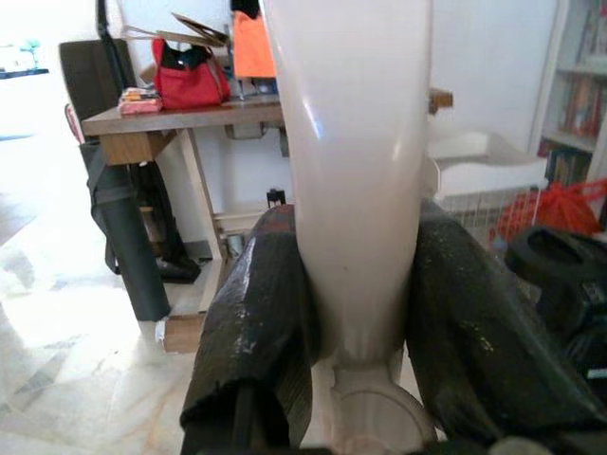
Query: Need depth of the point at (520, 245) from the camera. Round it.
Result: The point at (520, 245) sits about 90 centimeters away.
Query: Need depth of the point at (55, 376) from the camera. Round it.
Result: The point at (55, 376) sits about 109 centimeters away.
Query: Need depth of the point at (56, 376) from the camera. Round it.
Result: The point at (56, 376) sits about 109 centimeters away.
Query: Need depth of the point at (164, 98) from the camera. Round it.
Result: The point at (164, 98) sits about 99 centimeters away.
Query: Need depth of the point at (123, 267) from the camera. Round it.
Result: The point at (123, 267) sits about 120 centimeters away.
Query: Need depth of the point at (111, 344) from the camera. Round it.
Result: The point at (111, 344) sits about 119 centimeters away.
